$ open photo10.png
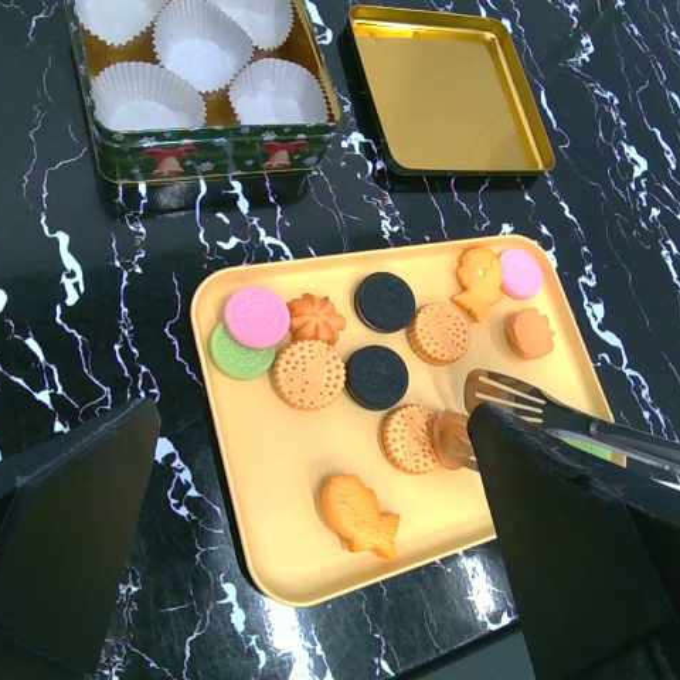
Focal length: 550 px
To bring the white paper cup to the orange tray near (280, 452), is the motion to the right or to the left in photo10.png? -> Right.
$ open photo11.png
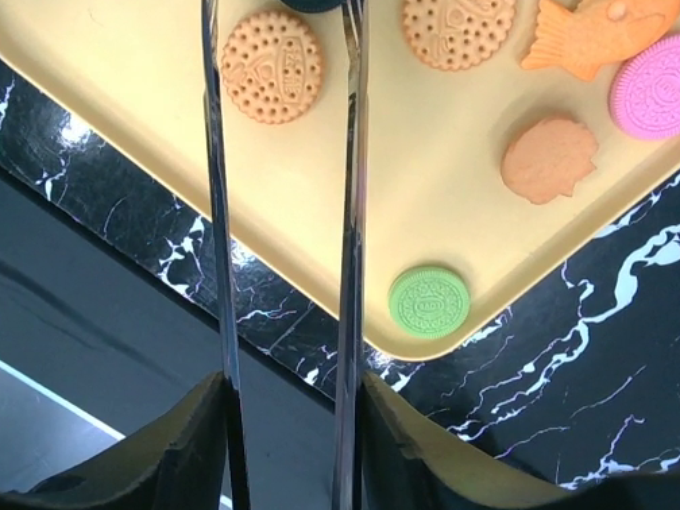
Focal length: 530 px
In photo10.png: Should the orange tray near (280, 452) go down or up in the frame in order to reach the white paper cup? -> Up.
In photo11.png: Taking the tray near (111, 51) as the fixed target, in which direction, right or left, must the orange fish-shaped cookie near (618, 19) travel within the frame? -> Left.
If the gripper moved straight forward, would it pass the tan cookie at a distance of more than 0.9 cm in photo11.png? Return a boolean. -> True
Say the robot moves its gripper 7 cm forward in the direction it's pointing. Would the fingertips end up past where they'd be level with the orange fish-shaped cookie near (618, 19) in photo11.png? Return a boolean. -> False
